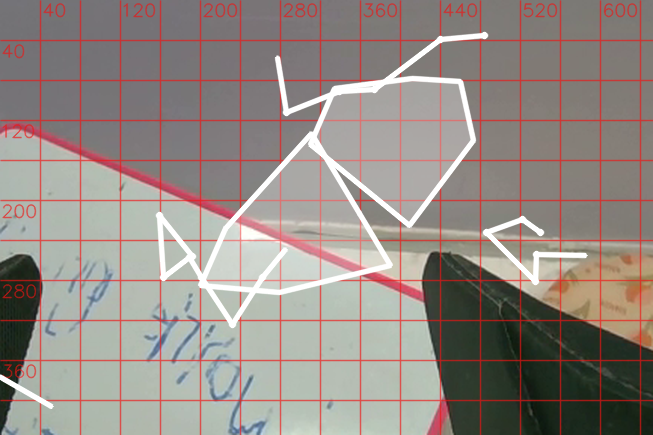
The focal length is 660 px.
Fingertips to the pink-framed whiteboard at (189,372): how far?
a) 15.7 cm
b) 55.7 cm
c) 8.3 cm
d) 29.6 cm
d

